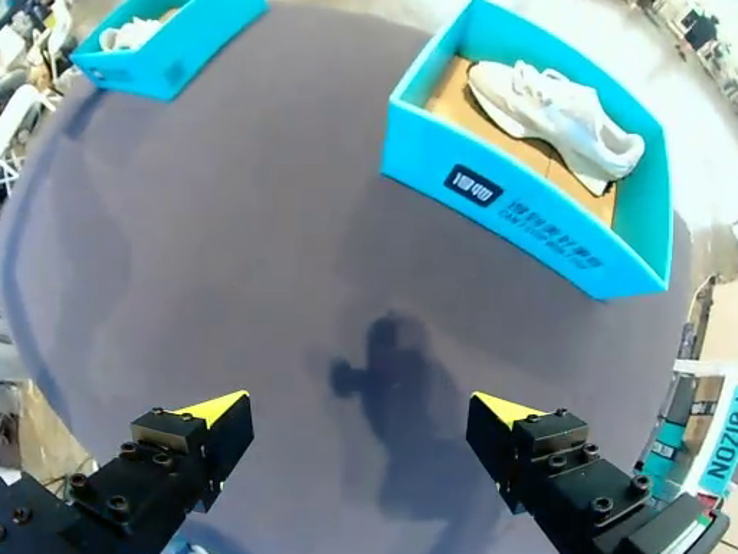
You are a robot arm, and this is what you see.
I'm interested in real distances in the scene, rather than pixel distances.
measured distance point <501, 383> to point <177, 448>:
36.6 centimeters
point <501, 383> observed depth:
34.0 centimeters
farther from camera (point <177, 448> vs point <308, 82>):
point <308, 82>
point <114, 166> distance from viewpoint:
36.7 centimeters
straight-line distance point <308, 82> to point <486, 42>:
29.5 centimeters
